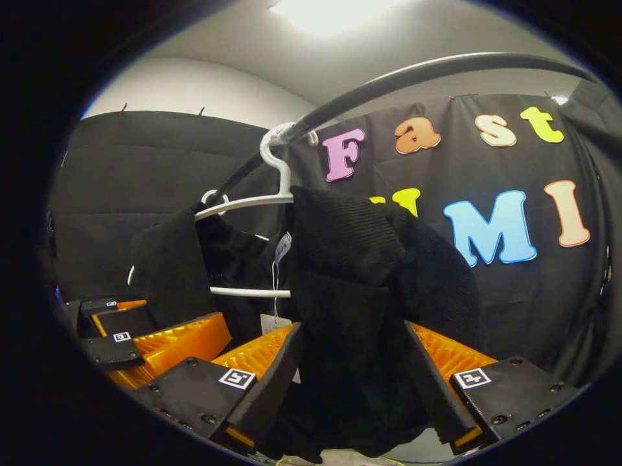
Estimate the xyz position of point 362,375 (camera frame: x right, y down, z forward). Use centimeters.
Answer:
(3.8, 14.8, 14.3)

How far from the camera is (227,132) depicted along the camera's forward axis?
97.4 centimetres

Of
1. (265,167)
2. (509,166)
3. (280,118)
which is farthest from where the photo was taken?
(280,118)

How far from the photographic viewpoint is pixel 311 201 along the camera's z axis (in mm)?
171

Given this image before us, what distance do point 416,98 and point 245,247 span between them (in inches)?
93.93

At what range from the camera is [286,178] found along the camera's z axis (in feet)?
0.638

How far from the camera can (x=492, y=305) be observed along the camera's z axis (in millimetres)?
489

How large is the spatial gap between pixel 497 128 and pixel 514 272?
0.713 m

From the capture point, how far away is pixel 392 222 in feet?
0.545

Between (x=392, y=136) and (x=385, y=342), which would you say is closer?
(x=385, y=342)

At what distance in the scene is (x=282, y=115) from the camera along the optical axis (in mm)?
1633

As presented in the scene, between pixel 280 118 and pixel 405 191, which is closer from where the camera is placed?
pixel 405 191

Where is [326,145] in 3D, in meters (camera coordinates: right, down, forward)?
(0.068, -0.554, 1.062)

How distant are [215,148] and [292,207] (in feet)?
3.323

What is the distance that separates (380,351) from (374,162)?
91.7 centimetres

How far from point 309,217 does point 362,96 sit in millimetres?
122

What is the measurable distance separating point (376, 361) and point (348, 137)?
1094 mm

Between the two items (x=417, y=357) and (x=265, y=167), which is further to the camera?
(x=265, y=167)

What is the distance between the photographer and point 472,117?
59.3 centimetres

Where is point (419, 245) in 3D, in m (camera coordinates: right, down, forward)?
(0.090, 0.012, 0.156)

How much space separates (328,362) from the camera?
6.12 inches

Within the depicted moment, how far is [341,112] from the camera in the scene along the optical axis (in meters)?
0.151

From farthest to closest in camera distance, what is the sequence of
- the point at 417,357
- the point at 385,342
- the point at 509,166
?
the point at 509,166 > the point at 385,342 > the point at 417,357
